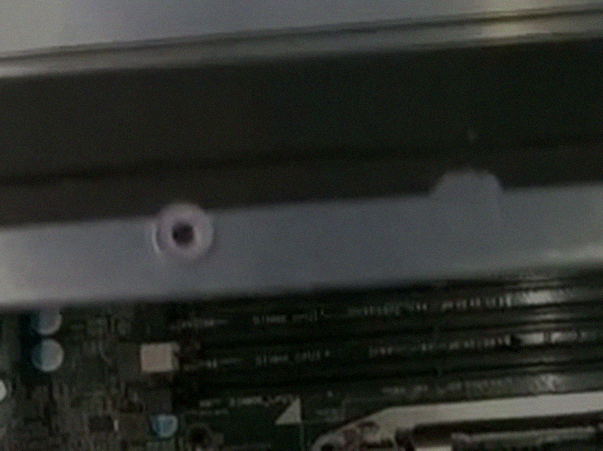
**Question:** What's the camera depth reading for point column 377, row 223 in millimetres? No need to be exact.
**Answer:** Approx. 72 mm

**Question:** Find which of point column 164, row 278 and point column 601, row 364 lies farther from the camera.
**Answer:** Point column 601, row 364

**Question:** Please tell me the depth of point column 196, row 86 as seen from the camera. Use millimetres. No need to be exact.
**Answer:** Approx. 69 mm

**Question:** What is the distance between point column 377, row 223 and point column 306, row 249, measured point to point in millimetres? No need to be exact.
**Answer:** Approx. 6 mm

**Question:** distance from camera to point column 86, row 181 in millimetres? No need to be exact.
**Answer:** Approx. 68 mm

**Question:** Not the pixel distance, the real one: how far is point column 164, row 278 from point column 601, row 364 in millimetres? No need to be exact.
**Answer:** Approx. 184 mm

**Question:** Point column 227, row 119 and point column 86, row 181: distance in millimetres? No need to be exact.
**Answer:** Approx. 12 mm

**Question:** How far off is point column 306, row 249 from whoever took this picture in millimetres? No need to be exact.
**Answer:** Approx. 71 mm

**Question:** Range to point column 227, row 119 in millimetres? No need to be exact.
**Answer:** Approx. 69 mm

